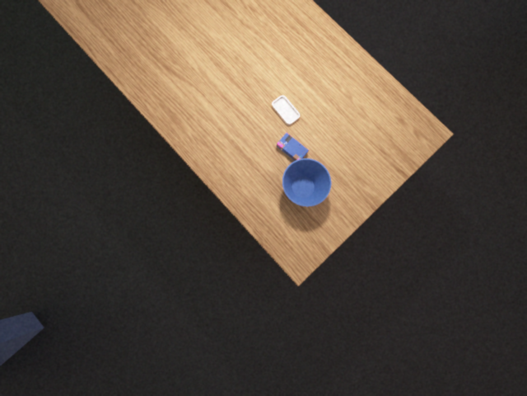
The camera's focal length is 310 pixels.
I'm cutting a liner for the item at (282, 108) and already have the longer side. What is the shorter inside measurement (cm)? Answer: About 4.9 cm
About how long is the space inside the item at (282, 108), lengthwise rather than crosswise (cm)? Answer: About 9.5 cm
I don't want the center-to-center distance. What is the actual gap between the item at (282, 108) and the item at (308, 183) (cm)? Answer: About 16.1 cm
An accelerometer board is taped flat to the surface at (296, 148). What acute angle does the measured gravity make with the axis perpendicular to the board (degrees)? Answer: About 0°
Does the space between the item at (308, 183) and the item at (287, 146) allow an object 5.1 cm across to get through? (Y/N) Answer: N
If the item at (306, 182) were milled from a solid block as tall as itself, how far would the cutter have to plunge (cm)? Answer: About 7.6 cm
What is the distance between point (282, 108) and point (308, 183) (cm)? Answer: About 28.4 cm
